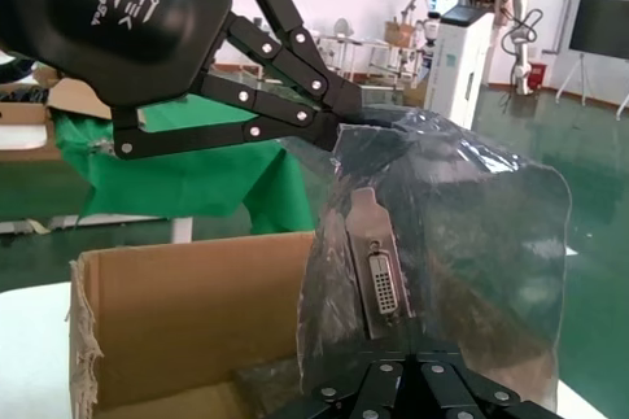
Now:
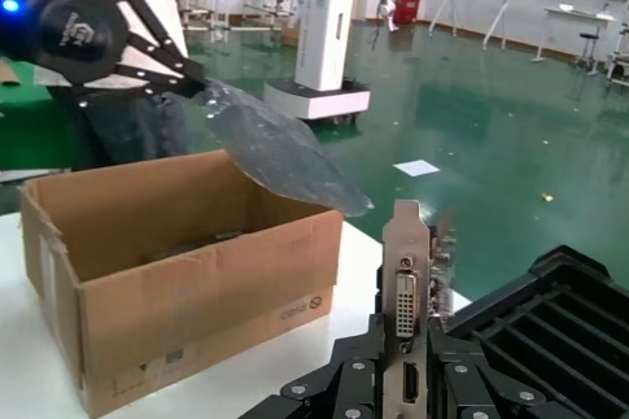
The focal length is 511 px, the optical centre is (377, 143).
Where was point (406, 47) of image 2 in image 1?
[529, 114]
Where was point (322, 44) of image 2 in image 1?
[450, 103]
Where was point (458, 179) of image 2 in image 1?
[598, 268]
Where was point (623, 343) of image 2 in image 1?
out of view
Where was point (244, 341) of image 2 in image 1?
out of view
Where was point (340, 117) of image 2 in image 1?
[460, 184]
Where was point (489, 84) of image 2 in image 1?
[626, 160]
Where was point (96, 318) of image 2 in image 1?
out of view
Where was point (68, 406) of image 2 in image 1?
out of view
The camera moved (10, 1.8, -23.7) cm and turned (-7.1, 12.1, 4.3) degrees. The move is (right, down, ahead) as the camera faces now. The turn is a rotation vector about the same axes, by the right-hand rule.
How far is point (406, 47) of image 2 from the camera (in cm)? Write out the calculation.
Same point in image 1: (529, 114)
Lens distortion: small
Without the rotation = (529, 114) rotated by (7.1, -12.1, -4.3) degrees = (413, 45)
Disparity in x = 413 - 406 = 7 px, too small to triangulate
Estimated depth ≈ 676.4 cm
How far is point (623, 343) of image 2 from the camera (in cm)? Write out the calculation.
Same point in image 1: out of view, so can't triangulate
Estimated depth ≈ 55.5 cm
